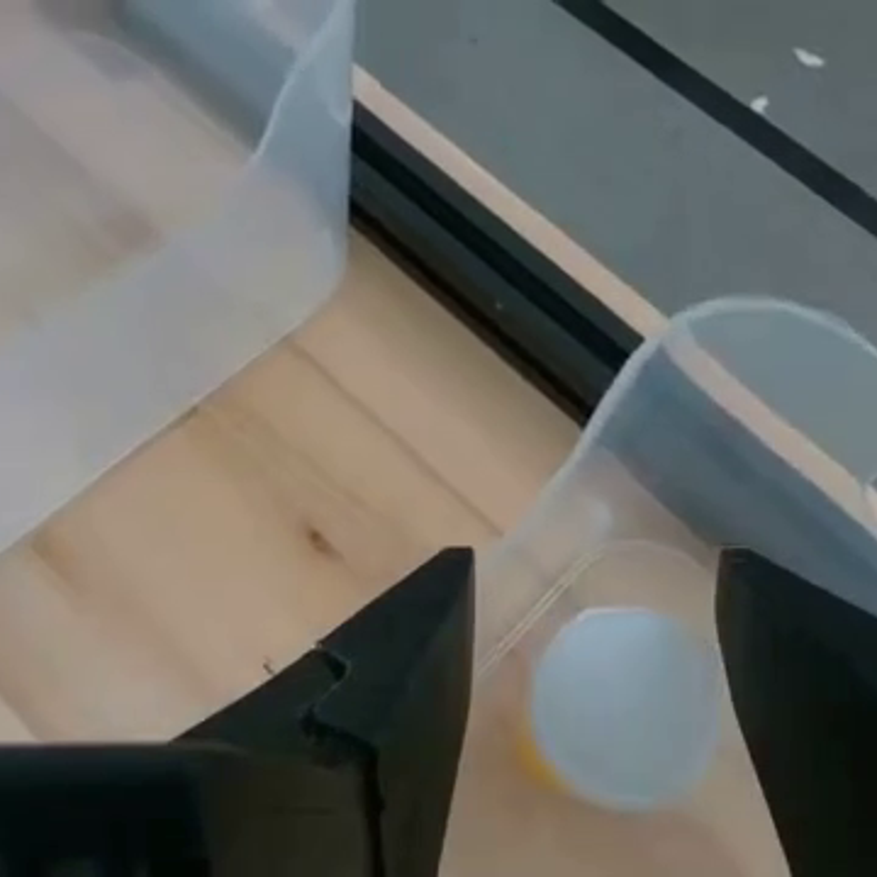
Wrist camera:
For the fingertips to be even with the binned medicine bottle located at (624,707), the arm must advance 0.024 m.
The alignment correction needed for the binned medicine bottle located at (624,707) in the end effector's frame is 0.006 m to the right and 0.041 m down.
